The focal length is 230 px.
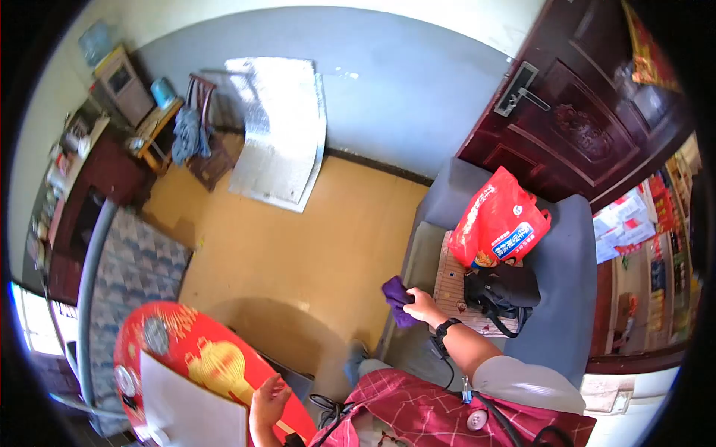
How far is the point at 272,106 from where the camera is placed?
114.2 cm

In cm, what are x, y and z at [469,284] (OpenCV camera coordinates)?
(44.3, 23.8, 82.1)

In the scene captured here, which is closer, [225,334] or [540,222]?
[225,334]

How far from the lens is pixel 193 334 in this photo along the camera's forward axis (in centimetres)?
49.9

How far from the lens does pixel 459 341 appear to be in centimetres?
39.4

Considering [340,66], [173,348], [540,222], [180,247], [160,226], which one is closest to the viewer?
[173,348]

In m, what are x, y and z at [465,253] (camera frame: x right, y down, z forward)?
(0.416, 0.108, 0.820)

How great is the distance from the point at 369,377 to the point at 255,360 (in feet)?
1.078

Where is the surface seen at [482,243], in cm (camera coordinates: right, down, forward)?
(50.6, 7.4, 83.9)

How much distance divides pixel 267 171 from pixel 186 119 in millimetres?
637

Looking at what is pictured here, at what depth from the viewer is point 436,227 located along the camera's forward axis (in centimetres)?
98.4

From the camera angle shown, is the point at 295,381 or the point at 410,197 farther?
the point at 410,197

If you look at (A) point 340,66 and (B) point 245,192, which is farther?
(B) point 245,192

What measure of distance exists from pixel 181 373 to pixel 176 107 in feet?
5.190

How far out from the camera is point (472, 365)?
330 mm

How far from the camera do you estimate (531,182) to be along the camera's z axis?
772 mm

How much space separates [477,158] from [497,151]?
95 mm

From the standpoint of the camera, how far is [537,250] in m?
0.784

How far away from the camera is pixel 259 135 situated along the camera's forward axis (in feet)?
4.444

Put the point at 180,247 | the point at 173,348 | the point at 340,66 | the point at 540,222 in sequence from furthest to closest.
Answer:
the point at 180,247 > the point at 340,66 > the point at 540,222 > the point at 173,348

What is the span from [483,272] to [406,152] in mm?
753

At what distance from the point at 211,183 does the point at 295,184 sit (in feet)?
1.933

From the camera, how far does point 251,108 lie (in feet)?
3.899
